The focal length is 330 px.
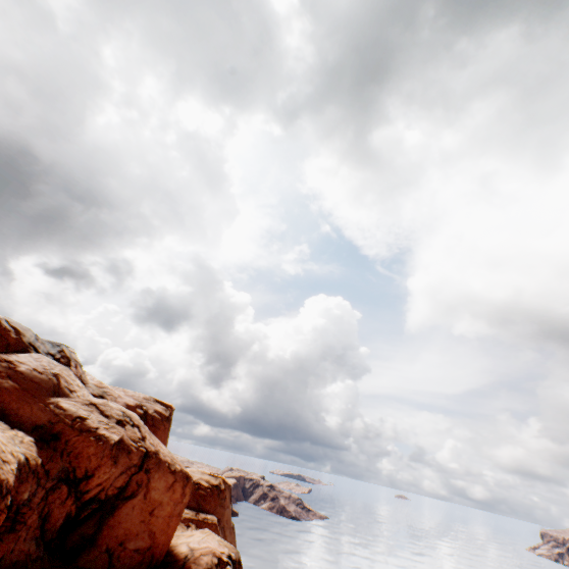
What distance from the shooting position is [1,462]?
16786 mm

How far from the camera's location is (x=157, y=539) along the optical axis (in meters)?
28.1

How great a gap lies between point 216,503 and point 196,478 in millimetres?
4715

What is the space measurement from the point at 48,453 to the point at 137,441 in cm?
774

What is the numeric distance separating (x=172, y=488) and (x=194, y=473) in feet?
76.4

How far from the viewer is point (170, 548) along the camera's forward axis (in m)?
31.2

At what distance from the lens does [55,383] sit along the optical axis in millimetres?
26591

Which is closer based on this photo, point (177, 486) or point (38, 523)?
point (38, 523)

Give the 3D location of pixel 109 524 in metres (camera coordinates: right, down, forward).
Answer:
(-14.01, 19.34, 25.38)

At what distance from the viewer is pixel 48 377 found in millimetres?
26486

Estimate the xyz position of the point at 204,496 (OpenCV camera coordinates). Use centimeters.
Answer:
(-1188, 3158, 4699)

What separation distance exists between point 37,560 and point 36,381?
472 inches

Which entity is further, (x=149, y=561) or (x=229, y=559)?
(x=229, y=559)

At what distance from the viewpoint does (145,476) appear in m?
28.3

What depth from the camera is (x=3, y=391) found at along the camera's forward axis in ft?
75.9

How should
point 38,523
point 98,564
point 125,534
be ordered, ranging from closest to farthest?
1. point 38,523
2. point 98,564
3. point 125,534

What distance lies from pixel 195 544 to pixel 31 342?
25.0 meters

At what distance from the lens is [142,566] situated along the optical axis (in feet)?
88.1

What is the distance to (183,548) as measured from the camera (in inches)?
1221

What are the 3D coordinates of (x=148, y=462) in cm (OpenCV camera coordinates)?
(-1230, 1620, 2886)

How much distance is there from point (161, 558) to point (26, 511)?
15.7m

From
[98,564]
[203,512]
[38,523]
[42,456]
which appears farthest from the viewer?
[203,512]
